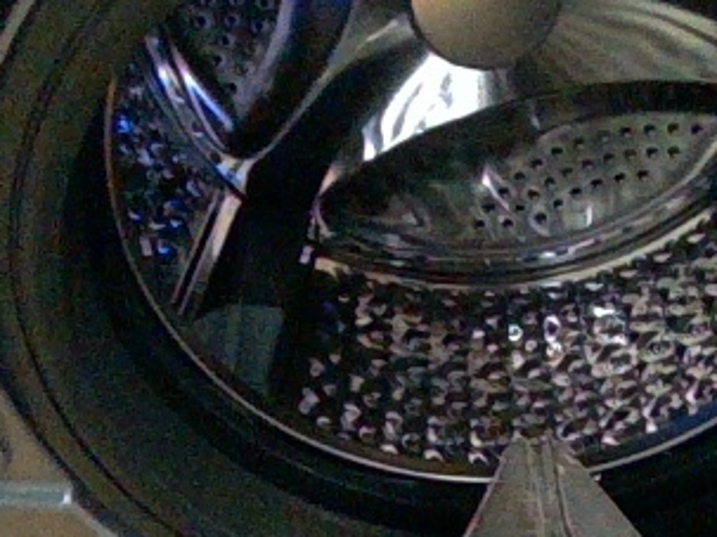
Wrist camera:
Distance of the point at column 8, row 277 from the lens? 32.1cm.
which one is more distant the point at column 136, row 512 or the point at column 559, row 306 The point at column 559, row 306.
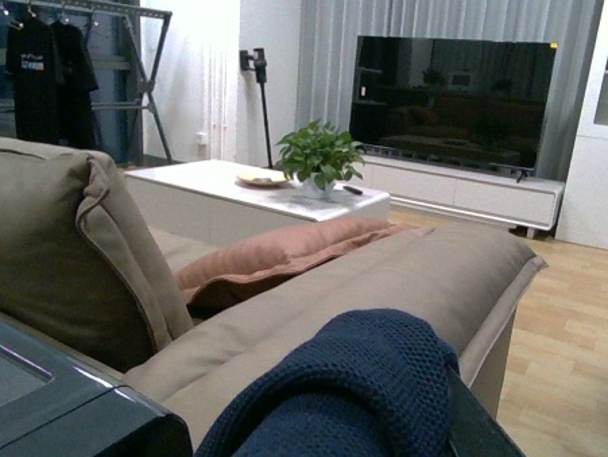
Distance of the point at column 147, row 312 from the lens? 63.7cm.
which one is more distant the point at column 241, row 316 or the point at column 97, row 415 The point at column 241, row 316.
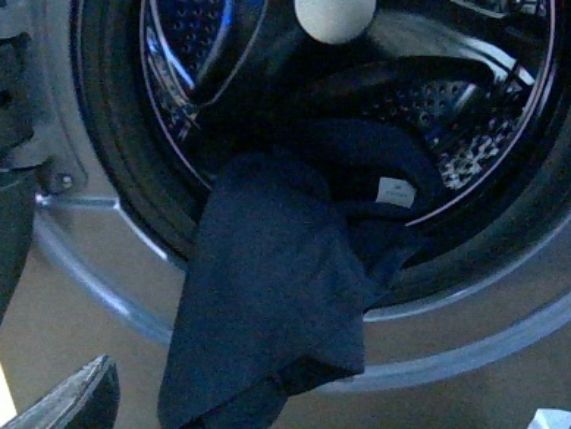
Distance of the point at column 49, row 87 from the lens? 38.4cm.
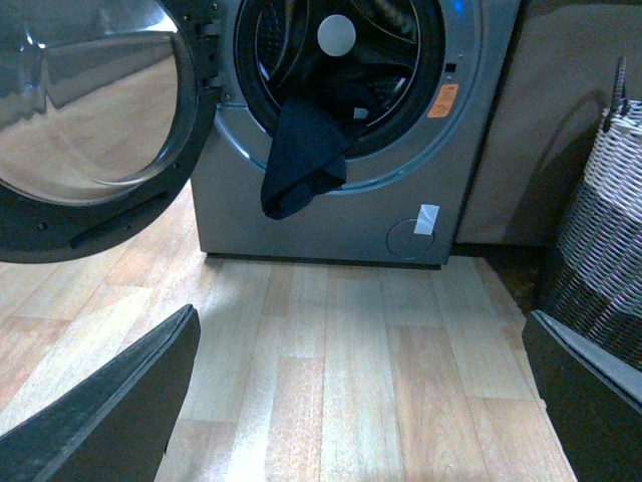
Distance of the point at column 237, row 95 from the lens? 79.6cm.
